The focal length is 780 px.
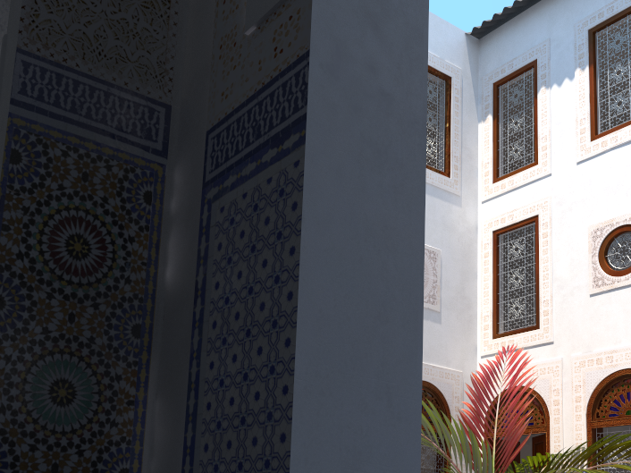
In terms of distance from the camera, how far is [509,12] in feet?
25.0

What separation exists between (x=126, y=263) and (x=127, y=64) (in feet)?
1.12

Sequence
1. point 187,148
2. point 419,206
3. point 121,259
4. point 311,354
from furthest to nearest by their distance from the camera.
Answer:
point 187,148 → point 121,259 → point 419,206 → point 311,354

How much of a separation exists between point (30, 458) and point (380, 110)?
693mm

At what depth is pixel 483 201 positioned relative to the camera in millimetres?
7296

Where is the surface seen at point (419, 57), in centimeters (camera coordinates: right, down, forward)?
(10, -18, 85)

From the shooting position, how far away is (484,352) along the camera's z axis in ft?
22.2

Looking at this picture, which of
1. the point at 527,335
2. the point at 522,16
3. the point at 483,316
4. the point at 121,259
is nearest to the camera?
the point at 121,259

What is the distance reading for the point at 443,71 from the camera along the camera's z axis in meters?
7.50

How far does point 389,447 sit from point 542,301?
6020 millimetres

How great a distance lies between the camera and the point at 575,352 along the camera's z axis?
6062 millimetres

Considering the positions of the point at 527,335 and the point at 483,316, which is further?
the point at 483,316

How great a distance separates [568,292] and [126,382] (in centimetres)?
557

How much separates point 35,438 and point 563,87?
21.4 ft

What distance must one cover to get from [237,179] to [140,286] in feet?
0.86

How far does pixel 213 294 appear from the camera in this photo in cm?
111

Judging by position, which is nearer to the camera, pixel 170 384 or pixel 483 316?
pixel 170 384

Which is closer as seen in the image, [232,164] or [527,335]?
[232,164]

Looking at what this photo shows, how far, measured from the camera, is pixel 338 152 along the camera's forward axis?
2.45 ft

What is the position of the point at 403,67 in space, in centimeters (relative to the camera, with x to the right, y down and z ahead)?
(9, -16, 83)

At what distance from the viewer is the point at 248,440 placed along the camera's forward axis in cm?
95

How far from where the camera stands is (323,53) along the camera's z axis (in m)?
0.77

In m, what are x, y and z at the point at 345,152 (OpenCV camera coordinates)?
(0.03, -0.07, 0.75)
